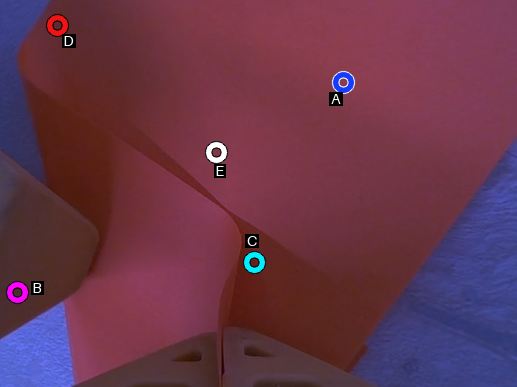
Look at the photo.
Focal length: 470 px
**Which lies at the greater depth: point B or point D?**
Of point B and point D, the more distant from the viewpoint is point D.

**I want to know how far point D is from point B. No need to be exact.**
Point D and point B sit about 6 cm from each other.

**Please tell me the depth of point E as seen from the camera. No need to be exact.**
The distance from the camera to point E comes out to 9 cm.

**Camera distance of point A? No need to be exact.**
Along the camera's viewing axis, point A is 9 cm out.

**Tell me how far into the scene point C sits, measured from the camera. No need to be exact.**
The scene depth at point C is 9 cm.

